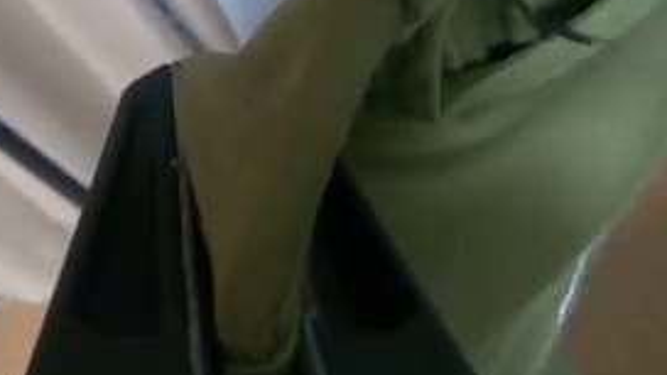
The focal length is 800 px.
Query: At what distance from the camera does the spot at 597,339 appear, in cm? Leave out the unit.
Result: 100.8
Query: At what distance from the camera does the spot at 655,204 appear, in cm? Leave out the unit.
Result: 105.2
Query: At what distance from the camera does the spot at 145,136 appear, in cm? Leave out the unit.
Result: 10.9
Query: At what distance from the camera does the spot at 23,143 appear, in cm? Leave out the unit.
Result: 67.9
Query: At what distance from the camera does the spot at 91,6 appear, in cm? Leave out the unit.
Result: 82.1
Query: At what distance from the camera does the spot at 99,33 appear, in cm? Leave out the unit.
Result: 87.6
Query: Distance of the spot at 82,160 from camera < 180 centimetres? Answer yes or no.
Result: yes
